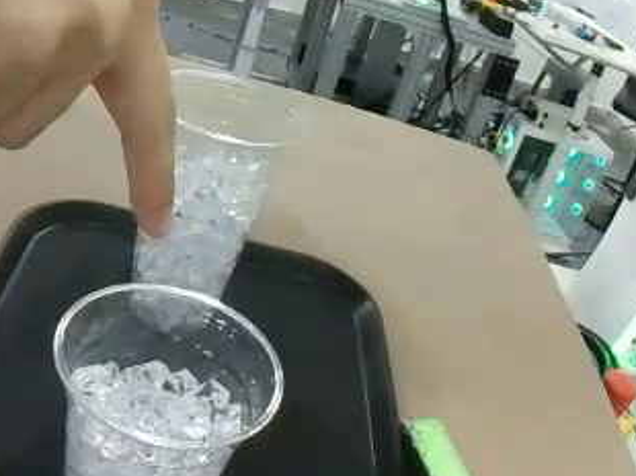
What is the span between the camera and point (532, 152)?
2.681 meters

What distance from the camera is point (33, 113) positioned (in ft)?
0.648

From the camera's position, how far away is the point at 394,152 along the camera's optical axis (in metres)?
0.829

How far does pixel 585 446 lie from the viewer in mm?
502

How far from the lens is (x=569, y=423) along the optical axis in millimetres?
518

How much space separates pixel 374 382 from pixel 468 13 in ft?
7.385

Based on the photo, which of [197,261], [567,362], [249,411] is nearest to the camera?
[249,411]

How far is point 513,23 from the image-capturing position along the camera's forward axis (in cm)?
246.0

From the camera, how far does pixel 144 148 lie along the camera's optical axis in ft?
0.750

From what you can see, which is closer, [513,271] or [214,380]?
[214,380]

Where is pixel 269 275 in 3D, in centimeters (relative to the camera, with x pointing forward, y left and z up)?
(54.5, 3.5, -2.8)

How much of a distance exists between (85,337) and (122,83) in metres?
0.122

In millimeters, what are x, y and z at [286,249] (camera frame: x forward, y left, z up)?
(587, 25, -9)

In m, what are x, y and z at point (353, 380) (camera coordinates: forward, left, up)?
(0.478, -0.025, -0.093)

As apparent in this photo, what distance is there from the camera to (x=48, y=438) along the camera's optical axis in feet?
1.163

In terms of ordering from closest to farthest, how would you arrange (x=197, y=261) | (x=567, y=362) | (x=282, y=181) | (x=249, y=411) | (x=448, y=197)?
(x=249, y=411) → (x=197, y=261) → (x=567, y=362) → (x=282, y=181) → (x=448, y=197)

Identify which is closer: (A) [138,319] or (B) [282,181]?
(A) [138,319]

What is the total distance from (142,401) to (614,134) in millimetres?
3333

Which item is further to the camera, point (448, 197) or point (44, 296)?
point (448, 197)

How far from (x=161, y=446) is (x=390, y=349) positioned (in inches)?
11.16

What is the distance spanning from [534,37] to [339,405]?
2258mm

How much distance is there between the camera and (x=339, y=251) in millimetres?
611

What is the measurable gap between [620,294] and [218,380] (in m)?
0.633
